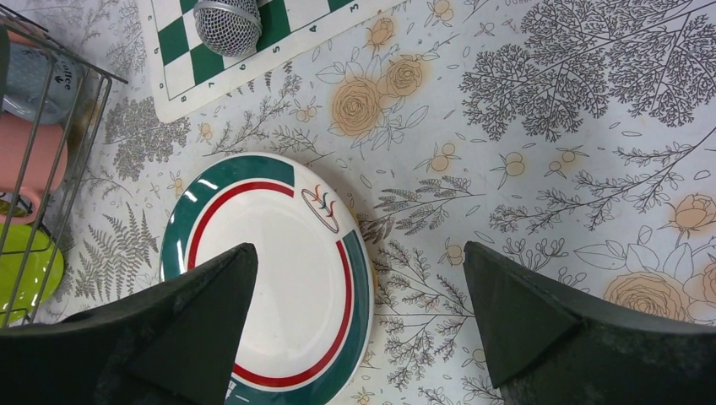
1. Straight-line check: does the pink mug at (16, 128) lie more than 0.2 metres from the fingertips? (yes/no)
Yes.
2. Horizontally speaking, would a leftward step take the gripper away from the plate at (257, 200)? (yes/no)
No.
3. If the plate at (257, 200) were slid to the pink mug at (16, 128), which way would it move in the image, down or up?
Up.
